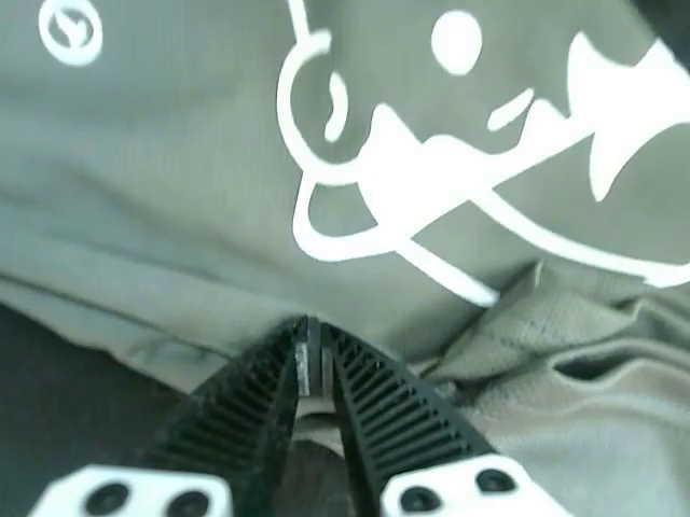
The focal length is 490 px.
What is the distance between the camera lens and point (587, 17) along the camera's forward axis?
0.380 feet

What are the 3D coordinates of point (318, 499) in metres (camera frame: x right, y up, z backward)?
(-0.007, -0.080, -0.158)

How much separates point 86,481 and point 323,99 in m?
0.093

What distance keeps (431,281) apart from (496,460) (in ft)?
0.202

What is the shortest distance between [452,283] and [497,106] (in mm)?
48

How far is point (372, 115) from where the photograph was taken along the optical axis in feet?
0.403

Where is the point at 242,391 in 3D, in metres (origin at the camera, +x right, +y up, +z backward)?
(-0.020, -0.028, -0.099)

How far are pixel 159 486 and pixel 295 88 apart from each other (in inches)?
3.56

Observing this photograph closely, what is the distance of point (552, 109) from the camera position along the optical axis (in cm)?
12.3

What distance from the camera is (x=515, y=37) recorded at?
118 millimetres

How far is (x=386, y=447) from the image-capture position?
0.088 meters

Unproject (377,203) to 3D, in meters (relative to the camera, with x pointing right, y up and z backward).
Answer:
(0.010, 0.013, -0.129)

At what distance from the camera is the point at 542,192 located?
0.422ft

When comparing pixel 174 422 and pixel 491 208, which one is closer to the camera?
pixel 174 422

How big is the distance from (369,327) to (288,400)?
4.0cm

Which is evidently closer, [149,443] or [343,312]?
[149,443]

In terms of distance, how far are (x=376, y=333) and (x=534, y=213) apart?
0.054 metres

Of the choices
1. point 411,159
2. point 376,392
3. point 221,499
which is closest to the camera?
point 221,499

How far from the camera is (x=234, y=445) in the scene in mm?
87

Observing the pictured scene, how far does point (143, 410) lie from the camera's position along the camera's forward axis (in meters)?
0.147

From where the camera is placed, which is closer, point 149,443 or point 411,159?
point 149,443

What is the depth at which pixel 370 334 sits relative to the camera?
140 mm

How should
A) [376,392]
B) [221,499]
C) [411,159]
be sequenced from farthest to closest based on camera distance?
1. [411,159]
2. [376,392]
3. [221,499]
